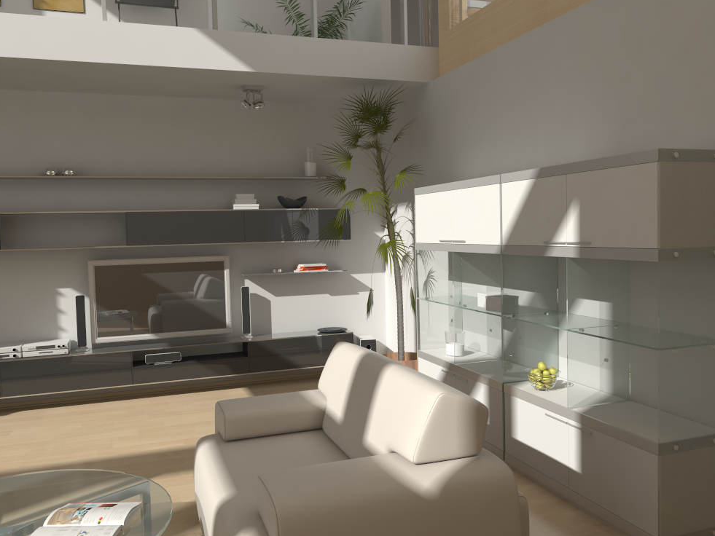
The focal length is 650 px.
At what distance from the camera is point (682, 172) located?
274cm

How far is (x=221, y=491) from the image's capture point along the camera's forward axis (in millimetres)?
2583

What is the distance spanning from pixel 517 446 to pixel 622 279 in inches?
45.3

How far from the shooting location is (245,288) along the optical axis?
6055mm

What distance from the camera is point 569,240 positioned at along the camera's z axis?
3.26 metres

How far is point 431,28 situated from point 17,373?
458cm

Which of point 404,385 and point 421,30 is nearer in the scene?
point 404,385

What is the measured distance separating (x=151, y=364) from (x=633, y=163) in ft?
14.3

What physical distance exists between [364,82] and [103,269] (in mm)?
2789

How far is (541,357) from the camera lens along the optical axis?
3982mm

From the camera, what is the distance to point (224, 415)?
3.16 metres

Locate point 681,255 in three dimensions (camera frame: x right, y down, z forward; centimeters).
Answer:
(138, -5, 276)

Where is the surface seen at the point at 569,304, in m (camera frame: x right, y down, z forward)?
(1.08, 0.19, 3.30)

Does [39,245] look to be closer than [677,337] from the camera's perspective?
No

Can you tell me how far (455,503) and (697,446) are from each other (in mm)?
1283

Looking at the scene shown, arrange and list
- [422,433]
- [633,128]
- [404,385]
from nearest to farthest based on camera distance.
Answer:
[422,433], [404,385], [633,128]

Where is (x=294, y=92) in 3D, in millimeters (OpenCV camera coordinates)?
(-566, -1584, 5828)

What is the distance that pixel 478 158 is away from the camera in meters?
4.83

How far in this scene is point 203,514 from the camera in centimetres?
270

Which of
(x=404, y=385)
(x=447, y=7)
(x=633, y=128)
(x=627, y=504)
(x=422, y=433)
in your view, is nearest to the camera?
(x=422, y=433)

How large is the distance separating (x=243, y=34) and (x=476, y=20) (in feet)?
5.91

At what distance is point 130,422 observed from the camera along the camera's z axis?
503cm
